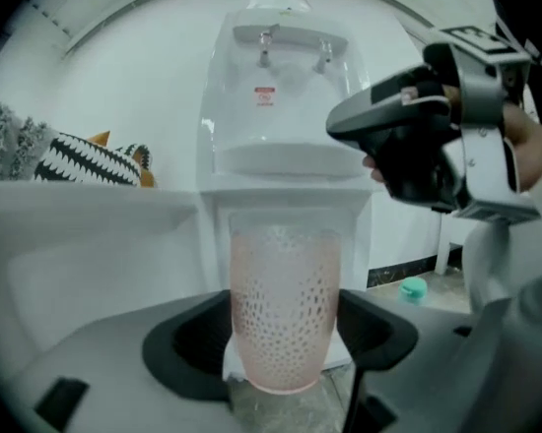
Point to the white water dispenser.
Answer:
(282, 115)

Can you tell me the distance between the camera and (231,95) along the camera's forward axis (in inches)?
8.17

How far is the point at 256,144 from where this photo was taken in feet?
0.562

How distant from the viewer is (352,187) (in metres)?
0.193

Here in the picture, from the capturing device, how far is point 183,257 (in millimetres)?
168

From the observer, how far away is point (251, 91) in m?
0.212

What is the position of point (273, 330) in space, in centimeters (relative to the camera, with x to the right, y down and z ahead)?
(0.0, 5.9, 6.6)

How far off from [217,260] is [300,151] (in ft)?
0.651

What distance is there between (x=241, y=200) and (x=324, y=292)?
186mm

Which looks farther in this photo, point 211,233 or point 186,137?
point 186,137

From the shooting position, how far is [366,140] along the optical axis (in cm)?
10.8

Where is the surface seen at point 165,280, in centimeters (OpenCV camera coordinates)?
(-11.8, 7.0, 14.1)

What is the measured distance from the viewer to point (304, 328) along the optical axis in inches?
2.57

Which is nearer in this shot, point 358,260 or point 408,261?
point 358,260

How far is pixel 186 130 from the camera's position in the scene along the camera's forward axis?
504 millimetres

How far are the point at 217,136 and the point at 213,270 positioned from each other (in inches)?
7.76

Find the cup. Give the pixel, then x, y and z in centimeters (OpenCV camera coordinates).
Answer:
(284, 302), at (0.6, 4.3, 6.7)

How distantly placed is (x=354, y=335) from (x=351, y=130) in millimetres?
148

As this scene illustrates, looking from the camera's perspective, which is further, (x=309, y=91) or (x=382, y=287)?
(x=382, y=287)
